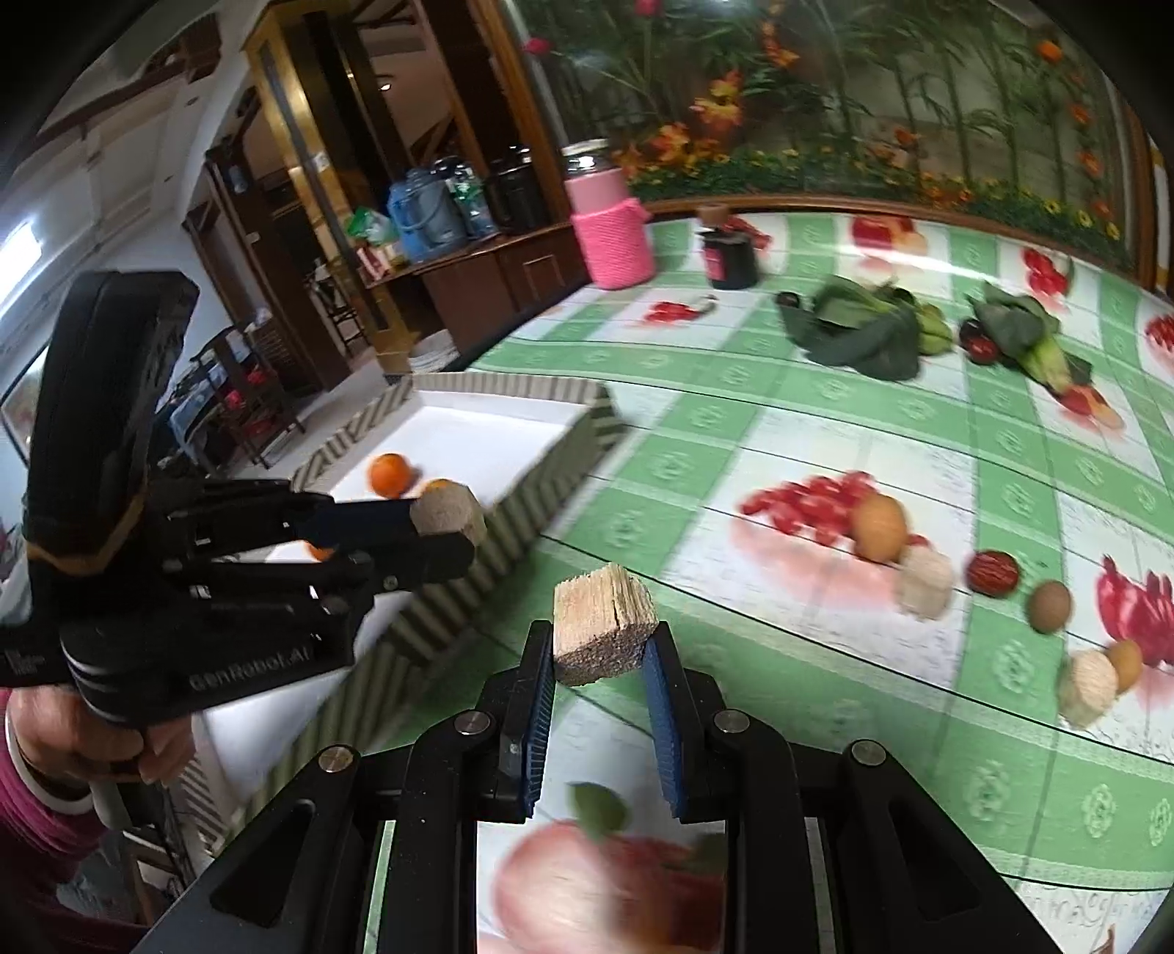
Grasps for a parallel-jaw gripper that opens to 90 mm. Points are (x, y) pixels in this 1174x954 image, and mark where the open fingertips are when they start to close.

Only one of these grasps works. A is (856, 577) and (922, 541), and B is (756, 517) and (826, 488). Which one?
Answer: A

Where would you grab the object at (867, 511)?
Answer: [[866, 589], [929, 543]]

